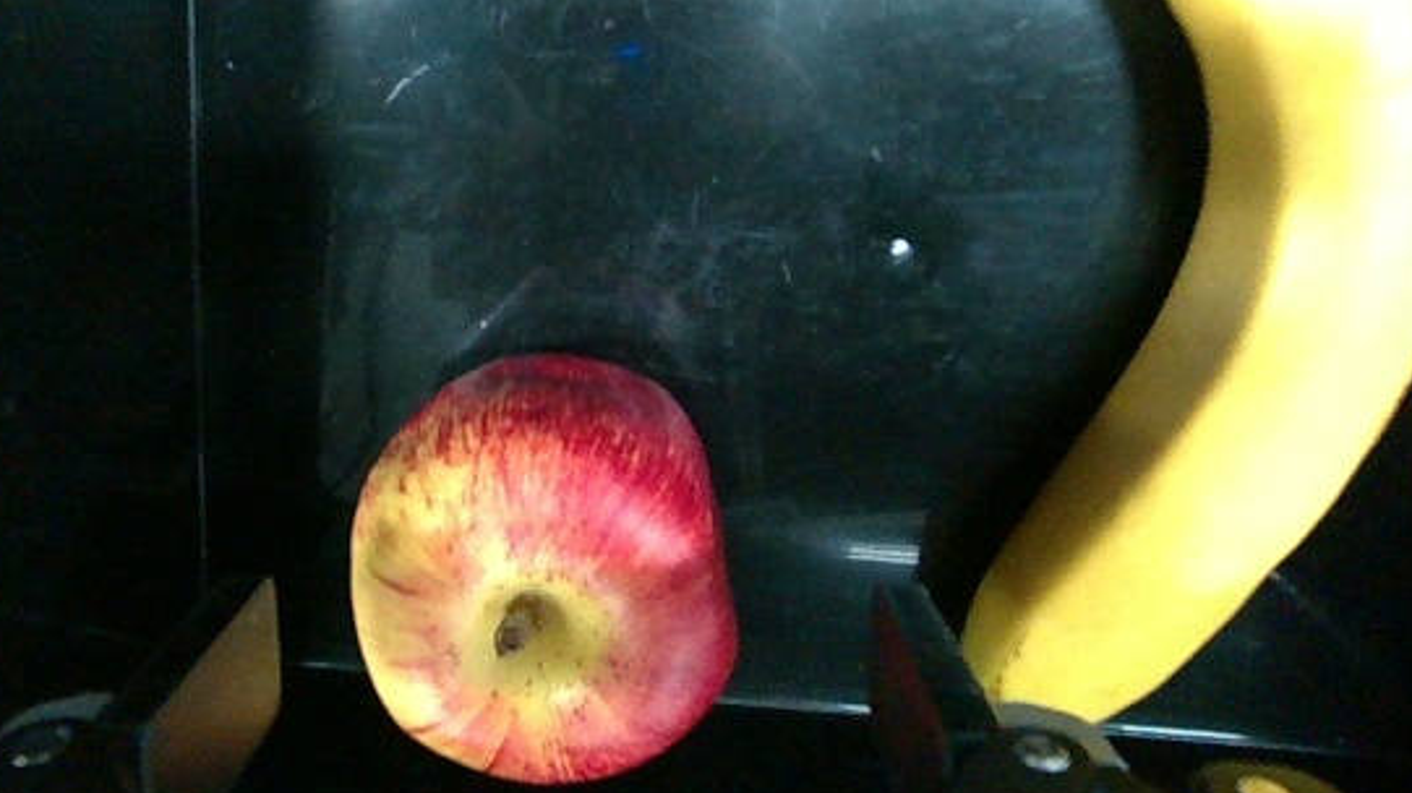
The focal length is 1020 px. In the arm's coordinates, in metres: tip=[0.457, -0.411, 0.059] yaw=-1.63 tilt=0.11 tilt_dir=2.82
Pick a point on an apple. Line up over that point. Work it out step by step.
Apple: at (544, 564)
Where the gripper would land: (573, 638)
Offset right in the picture: about -0.004 m
Offset up in the picture: about 0.014 m
Picture right, in the arm's axes = (cos(yaw), sin(yaw)) = (cos(-1.63), sin(-1.63)) = (-0.059, -0.998)
Picture up, in the arm's axes = (-sin(yaw), cos(yaw)) = (0.998, -0.059)
Move = offset right * picture right + offset up * picture up = -0.004 * (-0.059, -0.998) + 0.014 * (0.998, -0.059) = (0.014, 0.003) m
Goal = tip + move = (0.457, -0.411) + (0.014, 0.003) = (0.471, -0.408) m
Length of the move = sqrt(0.014^2 + 0.003^2) = 0.014 m
Lined up to begin with (within 0.02 m)? 0.014 < 0.02, so yes
